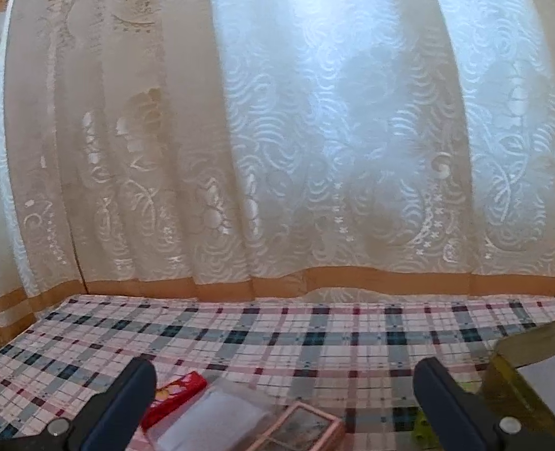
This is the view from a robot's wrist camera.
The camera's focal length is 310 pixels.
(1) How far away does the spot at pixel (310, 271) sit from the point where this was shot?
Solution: 0.389 m
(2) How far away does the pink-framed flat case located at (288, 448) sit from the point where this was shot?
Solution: 0.151 m
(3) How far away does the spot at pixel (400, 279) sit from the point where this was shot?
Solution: 0.357 m
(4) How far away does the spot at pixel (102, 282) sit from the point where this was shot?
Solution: 0.450 m
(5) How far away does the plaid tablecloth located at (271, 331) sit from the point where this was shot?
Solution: 0.323 m
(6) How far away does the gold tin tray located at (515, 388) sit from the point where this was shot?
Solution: 0.135 m
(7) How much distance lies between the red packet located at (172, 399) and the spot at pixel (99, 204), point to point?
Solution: 0.330 m
